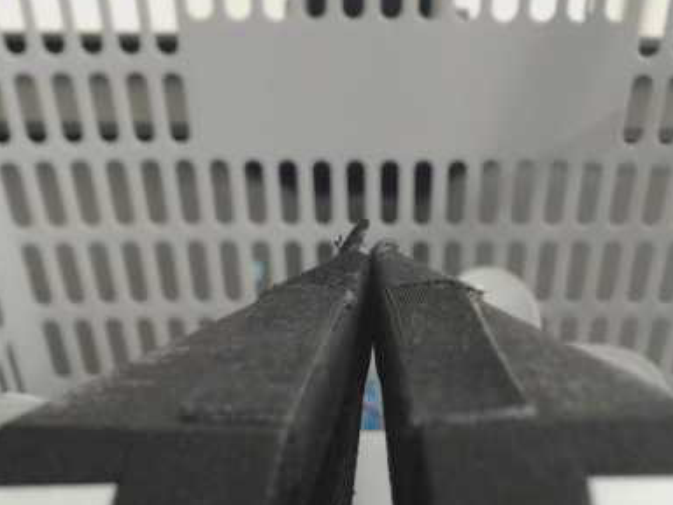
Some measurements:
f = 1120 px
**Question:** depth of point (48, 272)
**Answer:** Somewhere near 53.9 centimeters.

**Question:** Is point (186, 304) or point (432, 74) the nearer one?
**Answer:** Closer: point (432, 74)

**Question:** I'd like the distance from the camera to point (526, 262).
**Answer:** I'd estimate 53.8 centimeters.

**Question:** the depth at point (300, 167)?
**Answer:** It's 51.1 centimeters away.

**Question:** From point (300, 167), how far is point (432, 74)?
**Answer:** Straight line: 7.5 centimeters.

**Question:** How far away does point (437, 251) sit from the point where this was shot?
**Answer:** 53.1 centimeters from the camera.

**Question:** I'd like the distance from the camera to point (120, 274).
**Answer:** The camera is 54.4 centimeters from point (120, 274).

